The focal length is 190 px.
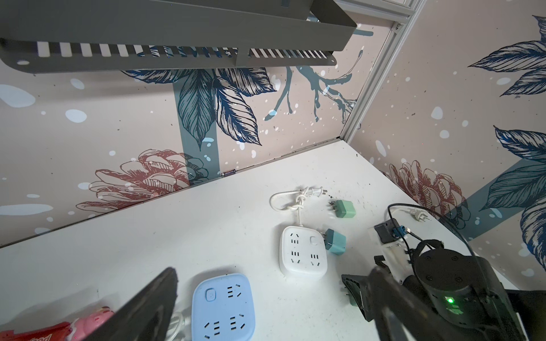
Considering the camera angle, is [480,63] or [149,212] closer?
[149,212]

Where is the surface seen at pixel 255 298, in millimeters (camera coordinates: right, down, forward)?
(-30, 232, 359)

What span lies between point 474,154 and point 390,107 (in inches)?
10.32

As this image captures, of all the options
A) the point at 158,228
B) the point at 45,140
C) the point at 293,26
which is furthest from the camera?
the point at 158,228

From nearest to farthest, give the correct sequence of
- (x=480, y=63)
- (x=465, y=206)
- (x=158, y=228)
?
1. (x=158, y=228)
2. (x=480, y=63)
3. (x=465, y=206)

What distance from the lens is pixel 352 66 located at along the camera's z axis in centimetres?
61.5

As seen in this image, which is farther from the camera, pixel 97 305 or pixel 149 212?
pixel 149 212

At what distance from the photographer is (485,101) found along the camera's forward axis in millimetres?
478

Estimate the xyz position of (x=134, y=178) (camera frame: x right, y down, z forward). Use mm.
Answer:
(-309, 26, 431)

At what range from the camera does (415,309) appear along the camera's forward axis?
0.066m

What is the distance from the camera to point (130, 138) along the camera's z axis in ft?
1.244

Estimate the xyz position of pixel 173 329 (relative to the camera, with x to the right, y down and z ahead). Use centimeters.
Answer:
(-15.6, 24.1, 30.3)

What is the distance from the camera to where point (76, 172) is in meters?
0.359

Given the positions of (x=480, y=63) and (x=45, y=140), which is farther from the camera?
(x=480, y=63)

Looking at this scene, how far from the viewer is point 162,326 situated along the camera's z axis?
8.3 centimetres

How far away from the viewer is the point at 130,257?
0.366 meters

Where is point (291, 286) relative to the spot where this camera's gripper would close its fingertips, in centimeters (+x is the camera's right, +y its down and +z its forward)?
(4.0, 17.5, 28.9)

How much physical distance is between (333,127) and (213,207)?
55.6 centimetres

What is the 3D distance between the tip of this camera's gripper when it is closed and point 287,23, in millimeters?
253

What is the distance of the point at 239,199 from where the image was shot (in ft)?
1.651

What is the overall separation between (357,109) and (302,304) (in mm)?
668

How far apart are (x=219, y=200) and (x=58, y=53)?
374 mm

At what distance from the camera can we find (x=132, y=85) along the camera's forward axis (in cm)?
33.2

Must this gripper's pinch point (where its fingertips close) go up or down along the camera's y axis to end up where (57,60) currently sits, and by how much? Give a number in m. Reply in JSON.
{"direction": "up", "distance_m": 0.135}

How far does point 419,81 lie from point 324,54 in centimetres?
44.0

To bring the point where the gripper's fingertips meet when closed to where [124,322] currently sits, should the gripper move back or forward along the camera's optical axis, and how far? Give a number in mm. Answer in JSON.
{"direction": "back", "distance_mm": 31}

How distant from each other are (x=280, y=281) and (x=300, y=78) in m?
0.474
